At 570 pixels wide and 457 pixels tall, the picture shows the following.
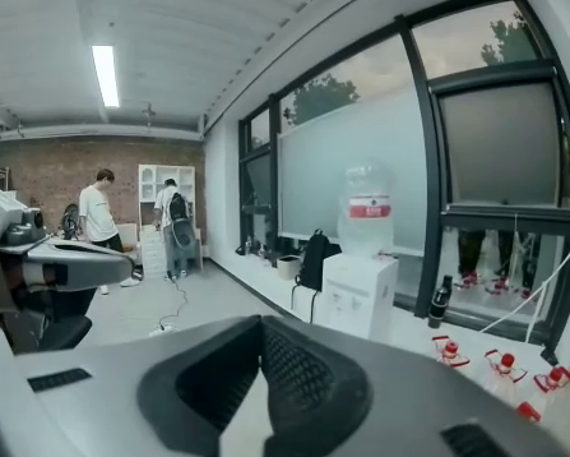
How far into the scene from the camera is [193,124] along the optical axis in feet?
10.760

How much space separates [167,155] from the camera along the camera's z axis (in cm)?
312.9

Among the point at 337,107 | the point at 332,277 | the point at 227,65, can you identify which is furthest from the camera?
the point at 227,65

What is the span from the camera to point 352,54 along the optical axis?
1343 millimetres

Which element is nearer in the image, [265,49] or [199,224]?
[265,49]

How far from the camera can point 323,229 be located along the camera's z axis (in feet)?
6.241

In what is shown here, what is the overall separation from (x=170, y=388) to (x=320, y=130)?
2058mm

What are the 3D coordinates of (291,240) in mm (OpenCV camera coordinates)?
(82, 153, 2420)

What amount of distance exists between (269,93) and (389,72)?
1.566 meters

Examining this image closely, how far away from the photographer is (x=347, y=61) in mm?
1413

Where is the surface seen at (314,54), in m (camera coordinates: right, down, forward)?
(0.330, -1.705, 1.493)

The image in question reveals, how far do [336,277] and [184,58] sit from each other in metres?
2.689

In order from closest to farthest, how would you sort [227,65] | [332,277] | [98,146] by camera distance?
1. [332,277]
2. [227,65]
3. [98,146]

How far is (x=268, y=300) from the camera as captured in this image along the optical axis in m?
2.111

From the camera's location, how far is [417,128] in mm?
1115

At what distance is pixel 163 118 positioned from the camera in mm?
2869

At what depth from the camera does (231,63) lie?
183.1cm

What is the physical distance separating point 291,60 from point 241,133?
1.557m

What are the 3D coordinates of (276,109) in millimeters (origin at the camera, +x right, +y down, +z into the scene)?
(-91, -1537, 2227)

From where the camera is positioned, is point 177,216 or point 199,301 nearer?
point 199,301

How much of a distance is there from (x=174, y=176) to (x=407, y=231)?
354.5cm

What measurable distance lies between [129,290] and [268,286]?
1.959 meters

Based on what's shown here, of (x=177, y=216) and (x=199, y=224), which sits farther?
(x=199, y=224)
